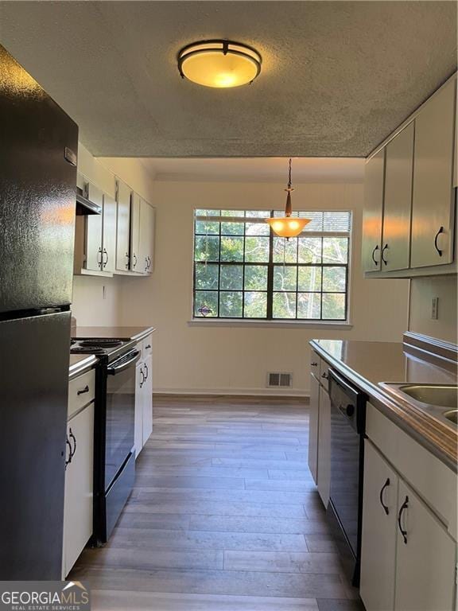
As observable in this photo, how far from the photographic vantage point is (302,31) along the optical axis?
1514 millimetres

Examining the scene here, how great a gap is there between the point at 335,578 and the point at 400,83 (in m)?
2.32

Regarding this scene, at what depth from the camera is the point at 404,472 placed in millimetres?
1271

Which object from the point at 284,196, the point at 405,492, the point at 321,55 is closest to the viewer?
the point at 405,492

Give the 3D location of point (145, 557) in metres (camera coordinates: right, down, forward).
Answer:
(-0.41, 1.25, 2.02)

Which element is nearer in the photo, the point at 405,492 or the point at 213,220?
the point at 405,492

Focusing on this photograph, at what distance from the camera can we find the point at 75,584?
150 cm

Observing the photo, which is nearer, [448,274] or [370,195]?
[448,274]

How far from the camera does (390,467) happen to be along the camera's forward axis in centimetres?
138

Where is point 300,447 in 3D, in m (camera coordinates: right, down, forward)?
(0.62, 1.22, 3.49)

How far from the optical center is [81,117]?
91.6 inches

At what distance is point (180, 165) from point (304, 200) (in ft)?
5.21

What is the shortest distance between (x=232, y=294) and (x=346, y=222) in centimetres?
173

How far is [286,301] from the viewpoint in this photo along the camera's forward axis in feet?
17.4

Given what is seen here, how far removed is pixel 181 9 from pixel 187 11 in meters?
0.02

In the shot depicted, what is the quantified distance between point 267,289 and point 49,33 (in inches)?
157

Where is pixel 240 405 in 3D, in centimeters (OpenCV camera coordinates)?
(13, 116, 471)

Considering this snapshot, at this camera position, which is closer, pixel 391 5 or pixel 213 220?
pixel 391 5

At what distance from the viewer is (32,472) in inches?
43.1

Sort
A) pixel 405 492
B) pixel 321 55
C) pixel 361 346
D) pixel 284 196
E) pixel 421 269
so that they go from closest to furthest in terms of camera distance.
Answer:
pixel 405 492, pixel 321 55, pixel 421 269, pixel 361 346, pixel 284 196

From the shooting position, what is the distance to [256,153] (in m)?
2.95

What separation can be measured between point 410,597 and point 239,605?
0.81 m

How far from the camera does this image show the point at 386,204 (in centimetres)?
255
